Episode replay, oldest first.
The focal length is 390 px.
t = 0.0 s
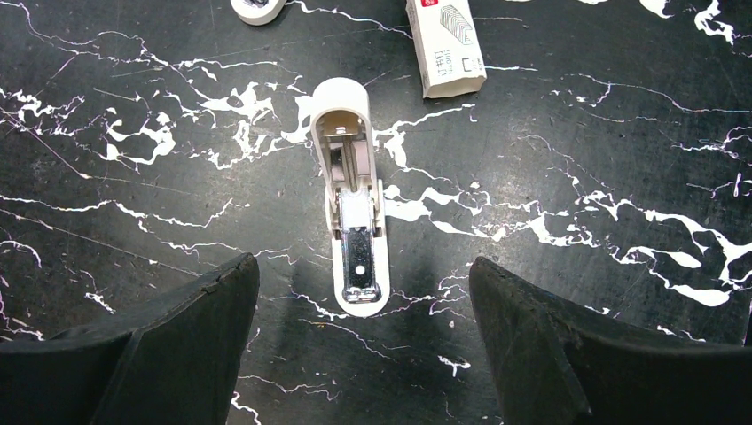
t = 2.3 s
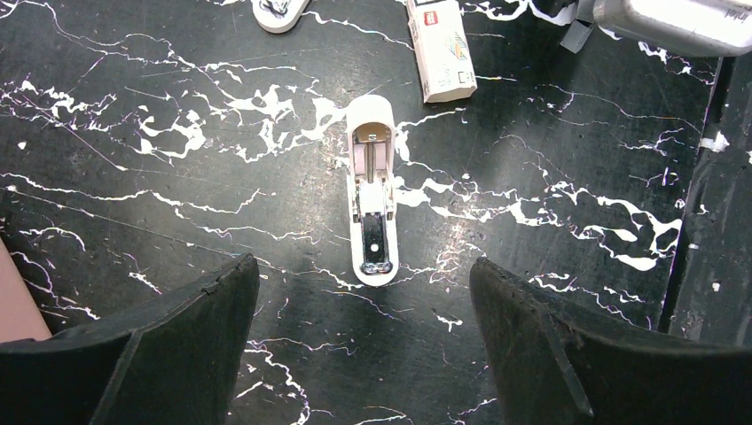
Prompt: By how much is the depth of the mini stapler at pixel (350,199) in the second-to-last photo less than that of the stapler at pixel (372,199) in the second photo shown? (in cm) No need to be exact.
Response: 4 centimeters

